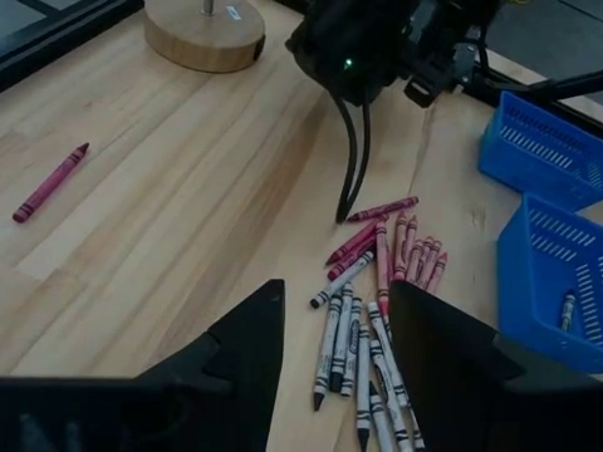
Question: Compared with the grey-white crayon at (320, 299), is the maroon crayon at (58, 175) on the right or the left in the picture?
Answer: Left

Question: To put the grey crayon at (348, 382) where the maroon crayon at (58, 175) is, should it go right or left in the photo?
Answer: Left

Question: Direction in the image for moving the maroon crayon at (58, 175) to the grey crayon at (348, 382)? Answer up or down.
Answer: Down

Question: On screen, relative to the maroon crayon at (58, 175), is the grey-white crayon at (320, 299) up or down?
Answer: Down

